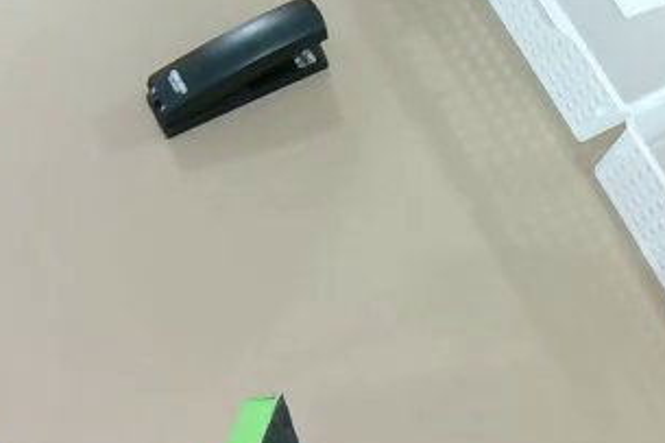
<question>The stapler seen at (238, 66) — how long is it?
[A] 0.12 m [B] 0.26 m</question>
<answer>[A] 0.12 m</answer>
